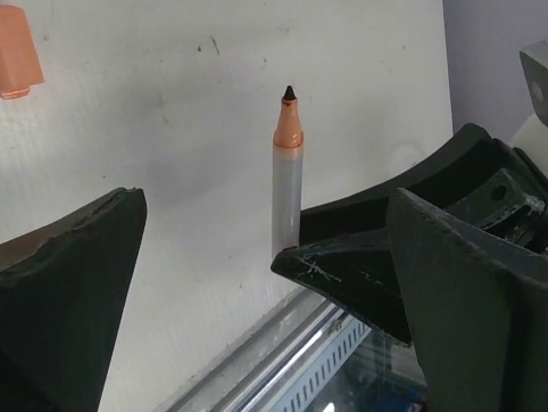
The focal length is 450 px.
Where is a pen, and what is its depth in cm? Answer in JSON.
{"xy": [288, 136], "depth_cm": 20.1}
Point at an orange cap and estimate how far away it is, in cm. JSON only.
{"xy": [2, 31], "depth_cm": 21.1}
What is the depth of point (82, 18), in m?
0.258
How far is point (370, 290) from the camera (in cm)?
22.4
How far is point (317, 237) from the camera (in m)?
0.249
